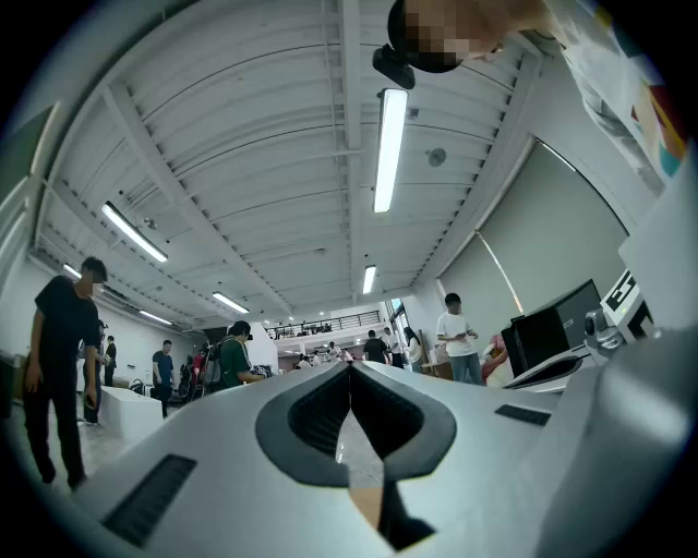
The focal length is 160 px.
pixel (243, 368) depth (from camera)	124 centimetres
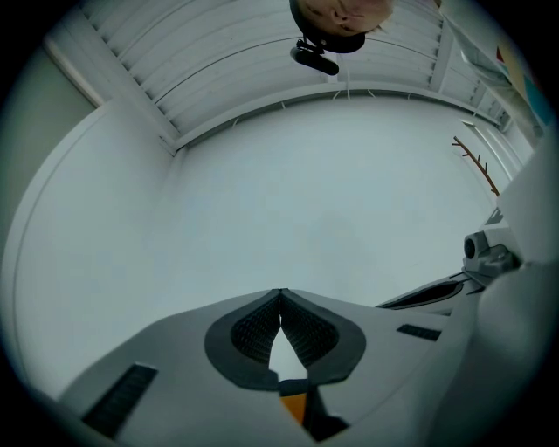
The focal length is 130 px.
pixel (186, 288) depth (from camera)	64 centimetres
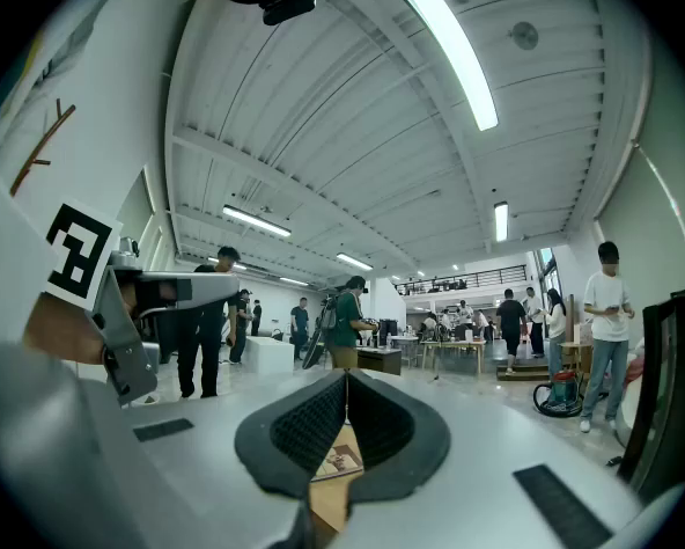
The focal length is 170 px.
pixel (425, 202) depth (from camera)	245 centimetres
